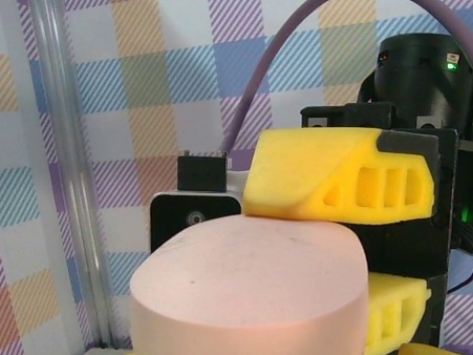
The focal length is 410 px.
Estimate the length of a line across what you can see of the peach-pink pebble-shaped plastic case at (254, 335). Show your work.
Physical size ≈ 3.7 cm
Edge pixels: (132, 335), (365, 335)
Size in the image = 365 − 132 = 233 px
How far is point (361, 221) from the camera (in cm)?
10.6
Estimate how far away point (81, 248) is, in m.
0.775
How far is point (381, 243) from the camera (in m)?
0.159
